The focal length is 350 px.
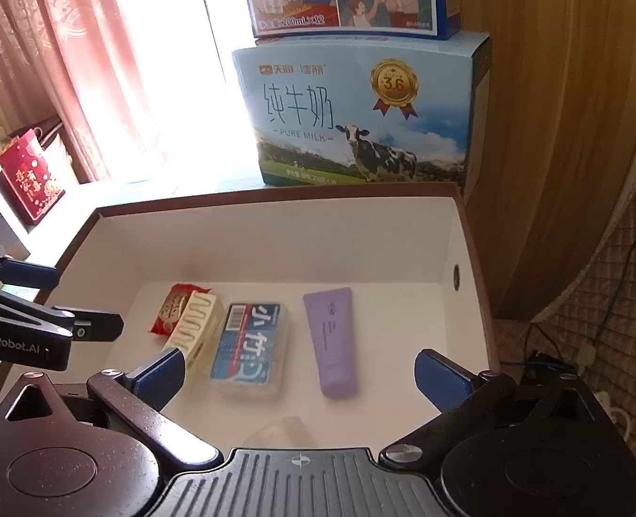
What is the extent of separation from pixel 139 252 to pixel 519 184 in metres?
0.594

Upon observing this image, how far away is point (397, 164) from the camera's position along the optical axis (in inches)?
13.78

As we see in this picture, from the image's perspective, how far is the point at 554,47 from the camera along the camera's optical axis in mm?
351

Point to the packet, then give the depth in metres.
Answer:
(251,348), 0.277 metres

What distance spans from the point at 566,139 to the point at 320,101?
16.54 inches

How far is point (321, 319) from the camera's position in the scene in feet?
1.001

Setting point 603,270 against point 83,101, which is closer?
point 603,270

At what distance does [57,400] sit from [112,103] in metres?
1.647

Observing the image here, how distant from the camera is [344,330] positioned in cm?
29.1

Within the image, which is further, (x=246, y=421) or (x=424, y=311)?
(x=424, y=311)

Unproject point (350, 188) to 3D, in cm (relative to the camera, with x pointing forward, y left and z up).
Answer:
(26.5, -2.5, 5.4)

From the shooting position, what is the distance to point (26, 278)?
0.652 ft

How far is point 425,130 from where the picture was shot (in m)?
0.305

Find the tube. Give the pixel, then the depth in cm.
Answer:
[331,334], 28.7 cm

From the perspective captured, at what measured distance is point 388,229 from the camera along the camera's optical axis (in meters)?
0.287

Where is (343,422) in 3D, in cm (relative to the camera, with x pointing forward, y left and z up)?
(25.4, -2.1, -12.7)

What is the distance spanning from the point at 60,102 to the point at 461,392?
5.913 ft

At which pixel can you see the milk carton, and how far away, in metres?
(358, 114), 0.334 metres

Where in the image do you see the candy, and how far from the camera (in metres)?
(173, 309), 0.319 metres

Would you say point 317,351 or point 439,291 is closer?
point 317,351

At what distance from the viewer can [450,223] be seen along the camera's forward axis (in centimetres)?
27.1
